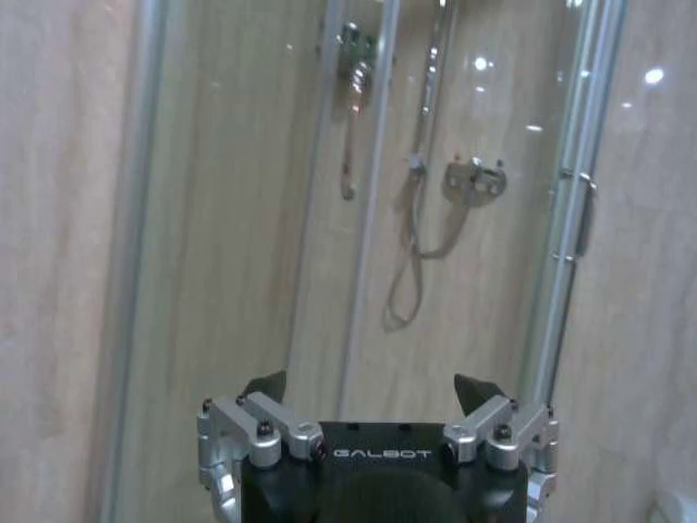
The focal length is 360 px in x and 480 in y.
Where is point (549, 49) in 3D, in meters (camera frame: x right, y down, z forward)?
(0.622, -0.515, 1.143)

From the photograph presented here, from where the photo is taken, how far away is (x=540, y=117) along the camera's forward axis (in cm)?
115.0

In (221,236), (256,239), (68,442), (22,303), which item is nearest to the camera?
(22,303)

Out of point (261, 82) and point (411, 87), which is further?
point (411, 87)

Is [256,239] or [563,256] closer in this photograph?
[563,256]

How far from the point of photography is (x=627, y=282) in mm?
1074

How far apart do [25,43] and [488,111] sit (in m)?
1.154

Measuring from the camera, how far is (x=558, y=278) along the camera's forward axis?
0.786m

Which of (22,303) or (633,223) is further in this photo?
(633,223)

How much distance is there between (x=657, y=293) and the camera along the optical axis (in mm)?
1051

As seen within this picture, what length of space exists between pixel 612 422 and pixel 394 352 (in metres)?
0.682

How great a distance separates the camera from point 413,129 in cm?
126.9

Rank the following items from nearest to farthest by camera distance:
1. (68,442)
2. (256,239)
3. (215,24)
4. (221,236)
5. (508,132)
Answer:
(68,442)
(215,24)
(221,236)
(256,239)
(508,132)

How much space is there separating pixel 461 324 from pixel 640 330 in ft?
1.681

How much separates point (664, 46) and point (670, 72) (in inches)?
2.34

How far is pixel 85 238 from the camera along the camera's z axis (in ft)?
1.994

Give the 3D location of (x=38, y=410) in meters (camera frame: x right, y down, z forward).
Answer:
(-0.515, 0.178, 0.580)

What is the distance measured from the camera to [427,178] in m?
1.255

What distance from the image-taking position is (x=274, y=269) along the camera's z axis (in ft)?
3.783

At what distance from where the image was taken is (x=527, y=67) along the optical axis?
1.163 m

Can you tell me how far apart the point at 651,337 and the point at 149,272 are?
133.2cm

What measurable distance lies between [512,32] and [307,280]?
0.950 metres

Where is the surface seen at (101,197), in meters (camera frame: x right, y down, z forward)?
(-0.442, -0.087, 0.621)
